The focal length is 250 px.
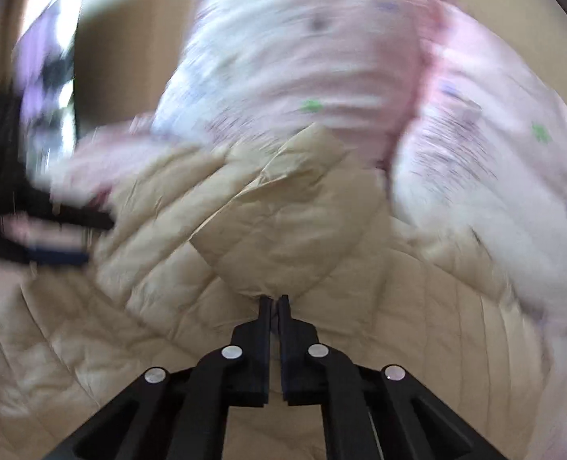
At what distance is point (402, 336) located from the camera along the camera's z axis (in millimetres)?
137

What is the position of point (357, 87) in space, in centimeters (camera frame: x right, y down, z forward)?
(8.3, -16.0, 23.7)

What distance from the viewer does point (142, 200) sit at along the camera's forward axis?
209 mm

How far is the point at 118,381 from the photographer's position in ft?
0.390

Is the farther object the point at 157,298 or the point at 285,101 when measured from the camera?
the point at 285,101

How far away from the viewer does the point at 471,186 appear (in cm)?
23.1

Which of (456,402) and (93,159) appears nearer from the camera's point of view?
(456,402)

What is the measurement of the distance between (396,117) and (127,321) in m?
0.327

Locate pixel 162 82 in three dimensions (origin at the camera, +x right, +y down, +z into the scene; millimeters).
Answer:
(-291, -371, 484)

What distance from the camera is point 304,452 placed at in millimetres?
106

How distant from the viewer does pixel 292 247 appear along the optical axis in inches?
5.34

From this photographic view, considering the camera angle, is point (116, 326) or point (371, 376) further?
point (116, 326)

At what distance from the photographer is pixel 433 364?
125mm

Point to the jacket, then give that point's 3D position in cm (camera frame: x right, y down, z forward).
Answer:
(274, 238), at (-0.5, 0.4, 13.5)

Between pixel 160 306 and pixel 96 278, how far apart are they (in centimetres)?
7.2

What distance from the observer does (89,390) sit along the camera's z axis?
4.20 inches

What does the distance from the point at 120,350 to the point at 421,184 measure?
0.369m

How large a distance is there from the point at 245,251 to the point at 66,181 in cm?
34.4
